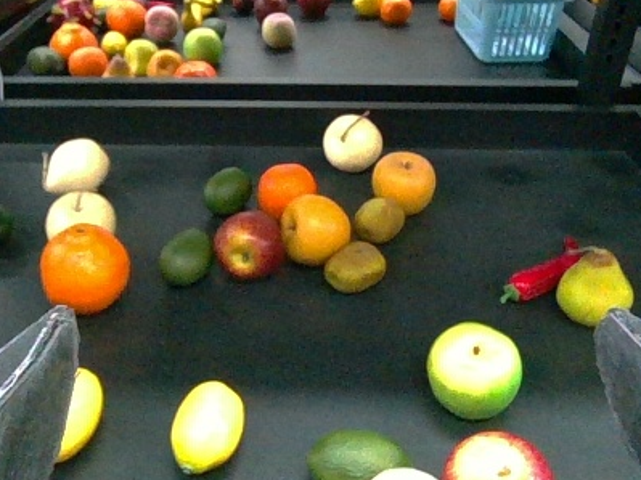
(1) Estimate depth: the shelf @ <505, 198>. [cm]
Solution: 90.5
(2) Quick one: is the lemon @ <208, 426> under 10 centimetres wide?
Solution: Yes.
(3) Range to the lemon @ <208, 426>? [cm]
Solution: 53.0
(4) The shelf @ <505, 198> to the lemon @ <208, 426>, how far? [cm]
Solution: 56.4
